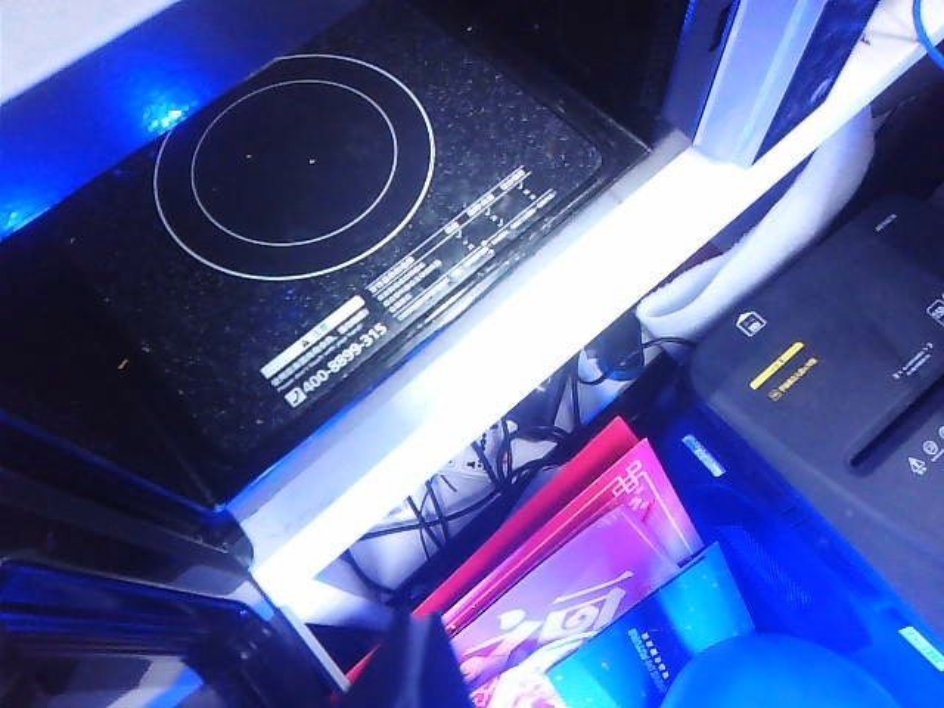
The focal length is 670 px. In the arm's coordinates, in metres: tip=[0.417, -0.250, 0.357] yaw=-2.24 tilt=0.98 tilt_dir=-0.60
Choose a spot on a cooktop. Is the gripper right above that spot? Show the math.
Cooktop: pixel (294, 221)
Where the gripper would land: (508, 674)
Gap right in the image ≈ -0.117 m
Gap up in the image ≈ 0.221 m
Image right, in the arm's axes = (cos(yaw), sin(yaw)) = (cos(-2.24), sin(-2.24)) = (-0.620, -0.784)
Image up, in the arm's axes = (-sin(yaw), cos(yaw)) = (0.784, -0.620)
Move = gap right * image right + gap up * image up = -0.117 * (-0.620, -0.784) + 0.221 * (0.784, -0.620) = (0.246, -0.045) m
New position = tip + move = (0.417, -0.250) + (0.246, -0.045) = (0.663, -0.295) m
Distance to move = sqrt(0.246^2 + (-0.045)^2) = 0.250 m
Lined up (within 0.02 m)? 0.250 >= 0.02, so no
